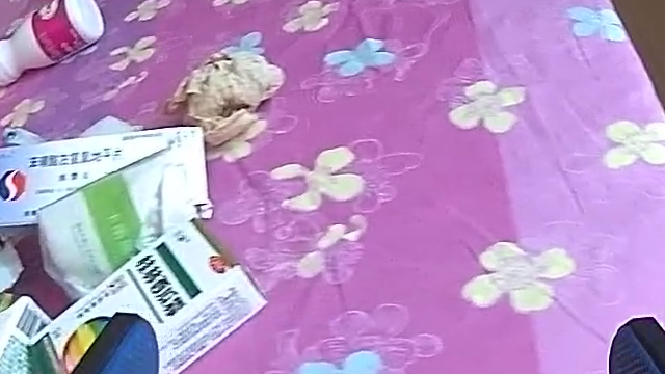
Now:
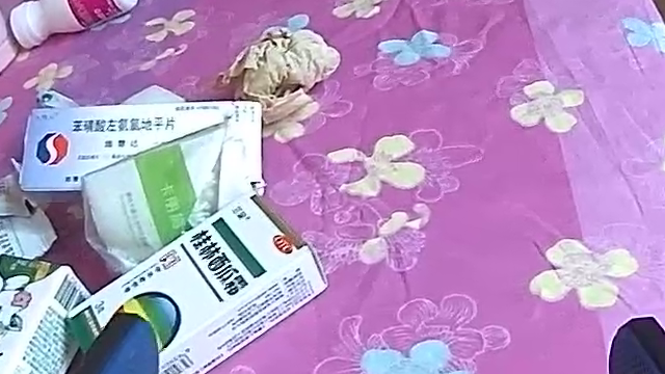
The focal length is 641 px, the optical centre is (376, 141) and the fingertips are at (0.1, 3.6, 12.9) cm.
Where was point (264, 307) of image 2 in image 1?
[204, 326]
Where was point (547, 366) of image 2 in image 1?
[477, 373]
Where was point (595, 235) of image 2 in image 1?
[532, 236]
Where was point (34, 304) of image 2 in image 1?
out of view
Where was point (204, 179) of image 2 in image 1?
[147, 205]
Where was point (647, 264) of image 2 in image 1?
[585, 263]
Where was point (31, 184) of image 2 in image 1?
out of view
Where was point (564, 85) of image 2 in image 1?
[506, 83]
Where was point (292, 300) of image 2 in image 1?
[232, 318]
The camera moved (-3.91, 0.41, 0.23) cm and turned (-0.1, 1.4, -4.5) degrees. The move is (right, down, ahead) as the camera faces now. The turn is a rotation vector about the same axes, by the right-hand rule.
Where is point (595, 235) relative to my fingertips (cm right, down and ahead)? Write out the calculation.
Match in image 1: (532, 236)
Lens distortion: too large to triangulate
Estimated depth ≈ 26.6 cm
Right of the camera ≈ 9.6 cm
Down from the camera ≈ 4.1 cm
From the fingertips = (right, down, depth) - fingertips = (9.6, 4.1, 26.6) - (0.1, 3.6, 12.9) = (9.5, 0.5, 13.7) cm
Would closing now pinch that exact spot? no
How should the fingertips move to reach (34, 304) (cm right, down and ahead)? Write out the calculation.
Match in image 1: out of view, so can't triangulate
Estimated depth ≈ 24.3 cm
Right of the camera ≈ -14.8 cm
Down from the camera ≈ 7.1 cm
From the fingertips = (right, down, depth) - fingertips = (-14.8, 7.1, 24.3) - (0.1, 3.6, 12.9) = (-14.9, 3.5, 11.4) cm
Would closing now pinch that exact spot? no
